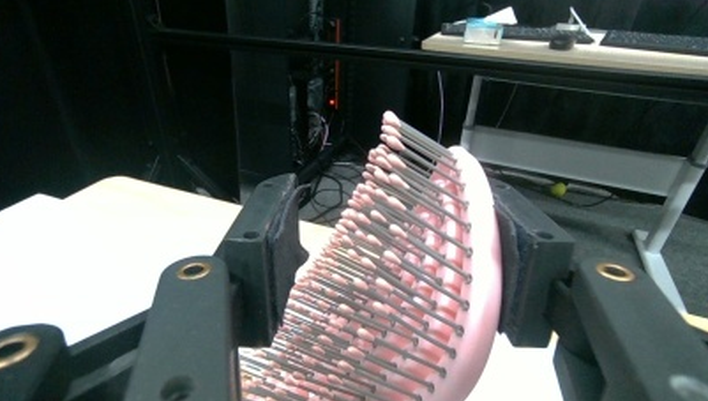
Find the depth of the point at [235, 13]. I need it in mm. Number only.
1212

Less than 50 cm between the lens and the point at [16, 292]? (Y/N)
Y.

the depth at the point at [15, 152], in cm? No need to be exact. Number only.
105

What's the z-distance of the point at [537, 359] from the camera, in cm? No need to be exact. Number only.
29

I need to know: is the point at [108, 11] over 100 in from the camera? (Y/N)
N.

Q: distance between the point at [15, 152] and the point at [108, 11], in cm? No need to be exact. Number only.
52

